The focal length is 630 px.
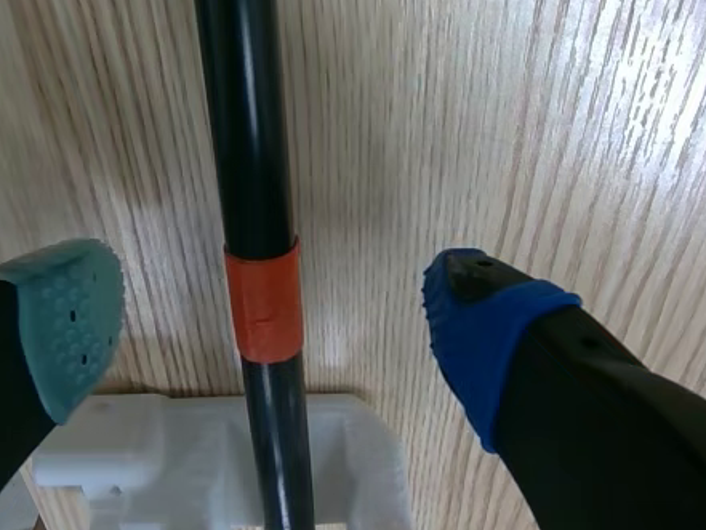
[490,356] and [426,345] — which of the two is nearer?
[490,356]

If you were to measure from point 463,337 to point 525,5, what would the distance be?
5.8 cm

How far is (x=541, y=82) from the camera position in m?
0.115

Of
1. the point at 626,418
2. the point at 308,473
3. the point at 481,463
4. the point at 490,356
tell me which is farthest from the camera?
the point at 481,463

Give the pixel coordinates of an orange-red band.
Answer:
[266, 303]

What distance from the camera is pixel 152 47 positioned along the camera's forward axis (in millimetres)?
108

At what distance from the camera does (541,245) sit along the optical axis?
13.7 centimetres

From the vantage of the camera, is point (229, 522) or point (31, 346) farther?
point (229, 522)

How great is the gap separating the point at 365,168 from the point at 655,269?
0.232 feet

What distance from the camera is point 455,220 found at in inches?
5.19

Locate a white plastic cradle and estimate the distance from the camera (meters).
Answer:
(130, 484), 0.138 meters

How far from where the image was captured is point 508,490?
0.626ft

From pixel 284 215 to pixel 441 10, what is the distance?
0.146 feet

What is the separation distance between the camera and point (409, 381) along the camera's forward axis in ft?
0.527

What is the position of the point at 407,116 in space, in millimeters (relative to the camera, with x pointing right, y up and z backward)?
(10, 28, -118)

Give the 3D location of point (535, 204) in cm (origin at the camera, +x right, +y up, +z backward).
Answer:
(3.8, 1.3, -13.1)

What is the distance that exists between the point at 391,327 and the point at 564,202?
48mm

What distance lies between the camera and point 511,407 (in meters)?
0.104

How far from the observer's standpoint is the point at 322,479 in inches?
5.99
